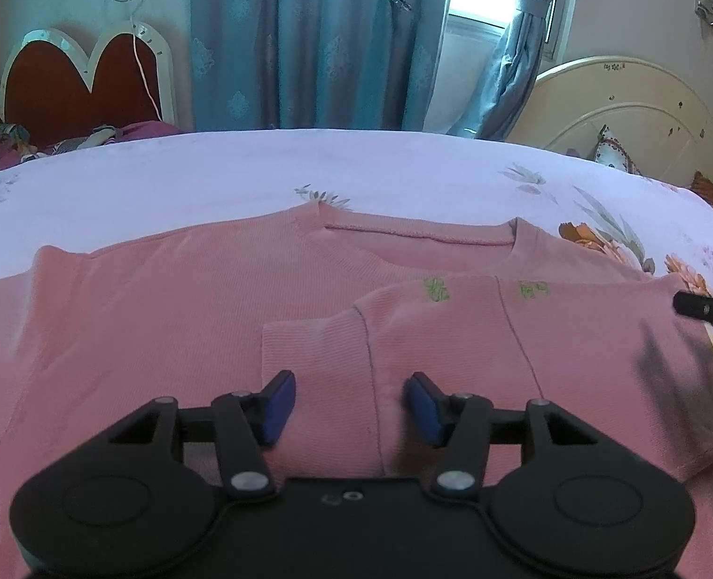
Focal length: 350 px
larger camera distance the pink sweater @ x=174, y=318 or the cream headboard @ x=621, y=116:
The cream headboard
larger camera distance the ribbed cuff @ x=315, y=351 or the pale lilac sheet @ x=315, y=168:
The pale lilac sheet
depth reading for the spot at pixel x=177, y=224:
237 mm
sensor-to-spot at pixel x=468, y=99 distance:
1092 mm
